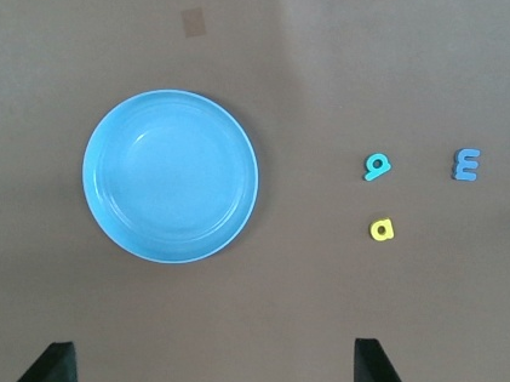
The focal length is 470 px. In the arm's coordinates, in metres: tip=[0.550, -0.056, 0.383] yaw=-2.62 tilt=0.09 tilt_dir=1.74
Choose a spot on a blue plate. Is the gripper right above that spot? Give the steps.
Blue plate: at (168, 166)
Spot straight below the gripper: (248, 169)
Error right in the image ~ -0.094 m
Error up in the image ~ 0.002 m
Image right, in the arm's axes = (cos(yaw), sin(yaw)) = (cos(-2.62), sin(-2.62)) = (-0.867, -0.498)
Image up, in the arm's axes = (-sin(yaw), cos(yaw)) = (0.498, -0.867)
Move = error right * image right + error up * image up = -0.094 * (-0.867, -0.498) + 0.002 * (0.498, -0.867) = (0.082, 0.045) m
New position = tip + move = (0.550, -0.056) + (0.082, 0.045) = (0.632, -0.011) m
Length of the move = sqrt(0.082**2 + 0.045**2) = 0.094 m
Lined up (within 0.02 m)? 0.094 >= 0.02, so no
